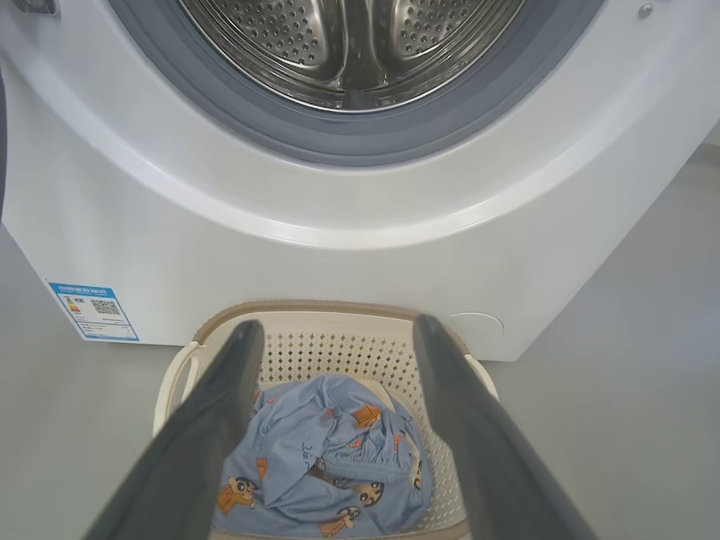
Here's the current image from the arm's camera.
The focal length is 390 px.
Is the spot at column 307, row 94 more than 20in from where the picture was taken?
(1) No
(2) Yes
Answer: 1
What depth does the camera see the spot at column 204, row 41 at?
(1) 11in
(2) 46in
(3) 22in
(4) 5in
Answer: 1
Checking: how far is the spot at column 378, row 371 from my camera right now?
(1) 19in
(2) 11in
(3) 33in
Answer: 1
